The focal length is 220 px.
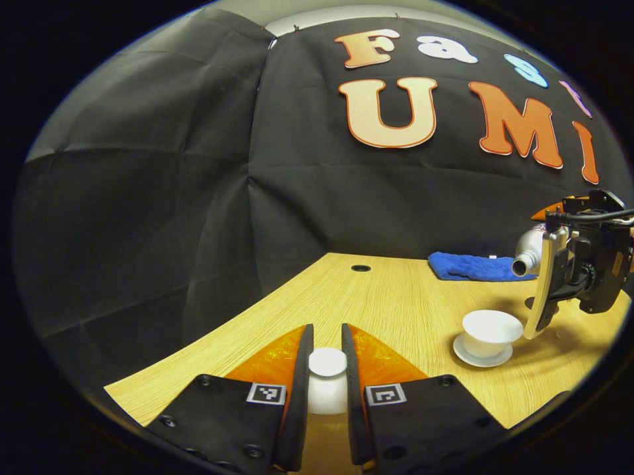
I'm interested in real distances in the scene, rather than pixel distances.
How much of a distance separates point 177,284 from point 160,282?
2.21 inches

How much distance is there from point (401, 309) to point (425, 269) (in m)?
0.278

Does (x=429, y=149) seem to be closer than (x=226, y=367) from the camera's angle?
No

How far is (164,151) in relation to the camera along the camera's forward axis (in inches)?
14.44

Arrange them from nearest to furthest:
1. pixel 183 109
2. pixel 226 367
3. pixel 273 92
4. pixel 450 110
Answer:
pixel 226 367 < pixel 183 109 < pixel 450 110 < pixel 273 92

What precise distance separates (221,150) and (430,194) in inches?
26.18

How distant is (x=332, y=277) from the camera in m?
0.546

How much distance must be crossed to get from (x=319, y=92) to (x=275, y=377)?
85.7cm

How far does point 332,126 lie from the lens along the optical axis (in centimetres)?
63.1

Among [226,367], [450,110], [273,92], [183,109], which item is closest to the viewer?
[226,367]

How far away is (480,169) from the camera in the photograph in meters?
0.485

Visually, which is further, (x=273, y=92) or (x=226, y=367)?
(x=273, y=92)

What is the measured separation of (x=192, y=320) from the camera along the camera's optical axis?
478 mm

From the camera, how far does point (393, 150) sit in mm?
589

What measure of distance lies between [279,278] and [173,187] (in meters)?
0.540

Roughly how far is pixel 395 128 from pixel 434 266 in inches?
19.87

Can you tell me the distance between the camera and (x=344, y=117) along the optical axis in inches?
24.00

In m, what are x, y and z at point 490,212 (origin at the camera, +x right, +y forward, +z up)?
(0.561, 0.513, 0.096)

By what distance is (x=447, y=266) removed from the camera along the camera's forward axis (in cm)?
49.3

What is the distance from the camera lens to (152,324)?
35.7 cm

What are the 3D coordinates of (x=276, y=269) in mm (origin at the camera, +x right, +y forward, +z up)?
(-156, 790, -139)

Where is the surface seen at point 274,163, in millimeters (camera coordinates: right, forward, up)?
(-151, 692, 294)

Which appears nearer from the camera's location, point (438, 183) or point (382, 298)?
point (382, 298)
